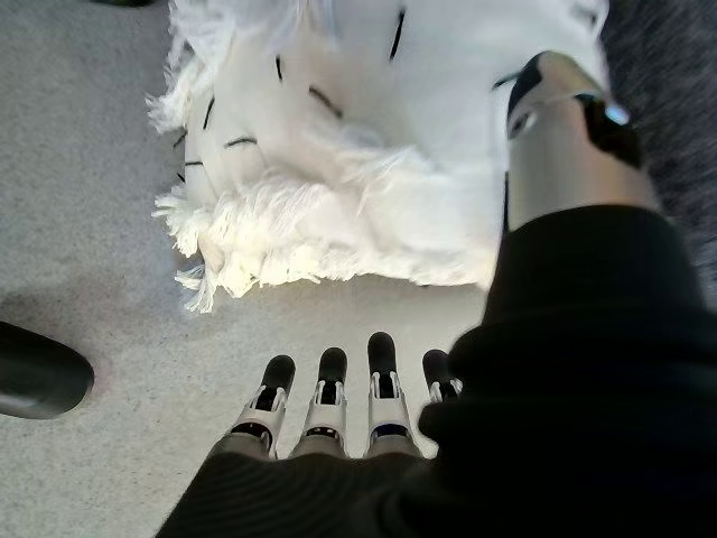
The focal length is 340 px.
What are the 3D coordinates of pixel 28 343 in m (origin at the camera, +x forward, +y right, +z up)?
(0.318, -0.300, -0.065)

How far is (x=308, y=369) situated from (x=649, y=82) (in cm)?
42.2

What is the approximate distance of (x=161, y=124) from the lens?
39.3 centimetres

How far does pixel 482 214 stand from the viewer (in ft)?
0.560

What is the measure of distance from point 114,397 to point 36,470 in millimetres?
86

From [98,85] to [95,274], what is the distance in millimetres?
201

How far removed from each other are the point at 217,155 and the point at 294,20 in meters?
0.120

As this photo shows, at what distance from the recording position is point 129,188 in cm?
37.6

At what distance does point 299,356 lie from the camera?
0.455m

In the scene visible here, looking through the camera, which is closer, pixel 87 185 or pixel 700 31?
pixel 700 31

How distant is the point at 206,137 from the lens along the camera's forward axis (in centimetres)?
28.3

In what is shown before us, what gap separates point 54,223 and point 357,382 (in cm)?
39.5

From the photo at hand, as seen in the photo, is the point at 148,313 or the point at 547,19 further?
the point at 148,313

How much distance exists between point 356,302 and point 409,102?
346 millimetres

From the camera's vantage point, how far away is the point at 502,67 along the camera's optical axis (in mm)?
163

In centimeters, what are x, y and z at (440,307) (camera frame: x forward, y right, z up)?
(55.2, 13.7, -5.5)

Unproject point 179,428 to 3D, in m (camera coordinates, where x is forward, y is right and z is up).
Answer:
(0.384, -0.194, -0.172)

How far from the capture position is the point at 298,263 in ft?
1.050

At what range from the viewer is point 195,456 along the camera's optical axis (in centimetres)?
38.9

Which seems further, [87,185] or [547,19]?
[87,185]

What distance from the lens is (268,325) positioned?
0.438 metres
